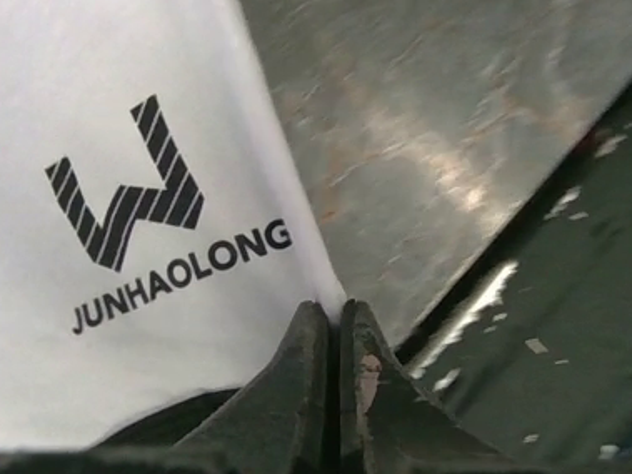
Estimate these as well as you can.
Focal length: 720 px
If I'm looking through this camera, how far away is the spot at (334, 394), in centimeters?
10.3 cm
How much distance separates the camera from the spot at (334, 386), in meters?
0.105 m
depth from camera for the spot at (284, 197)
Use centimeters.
18.4 cm
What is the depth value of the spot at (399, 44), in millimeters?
191 mm
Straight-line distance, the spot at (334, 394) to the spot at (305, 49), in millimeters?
114 mm
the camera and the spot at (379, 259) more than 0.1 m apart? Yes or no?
Yes
